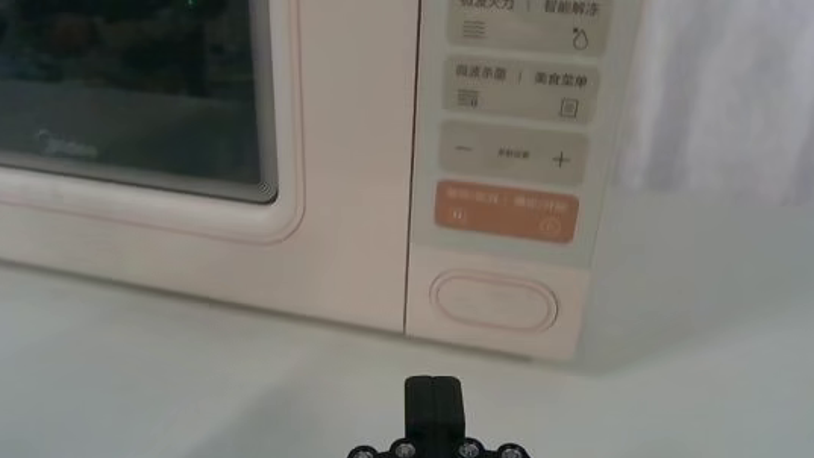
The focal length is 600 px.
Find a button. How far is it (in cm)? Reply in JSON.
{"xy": [475, 299], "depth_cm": 27.0}
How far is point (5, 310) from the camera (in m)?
0.31
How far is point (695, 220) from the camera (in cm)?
43.8
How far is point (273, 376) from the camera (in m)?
0.28
